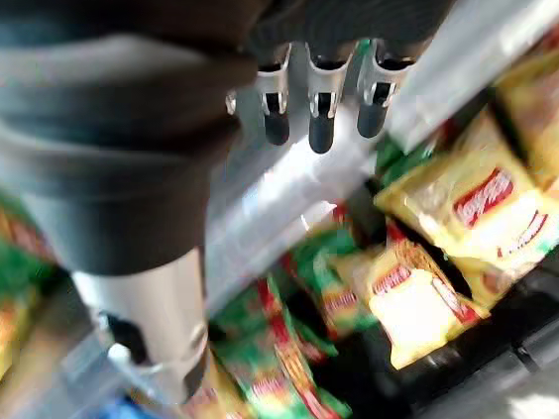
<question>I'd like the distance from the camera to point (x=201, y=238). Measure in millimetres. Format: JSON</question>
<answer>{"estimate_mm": 67}</answer>
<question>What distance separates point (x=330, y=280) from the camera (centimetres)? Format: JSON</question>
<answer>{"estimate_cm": 49.3}</answer>
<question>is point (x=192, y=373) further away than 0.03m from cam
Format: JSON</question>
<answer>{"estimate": true}</answer>
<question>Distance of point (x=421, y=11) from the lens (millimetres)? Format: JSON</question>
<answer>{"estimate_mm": 76}</answer>
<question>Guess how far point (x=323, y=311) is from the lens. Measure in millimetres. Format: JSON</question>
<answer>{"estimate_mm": 500}</answer>
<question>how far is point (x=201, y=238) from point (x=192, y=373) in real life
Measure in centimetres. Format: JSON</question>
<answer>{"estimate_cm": 3.5}</answer>
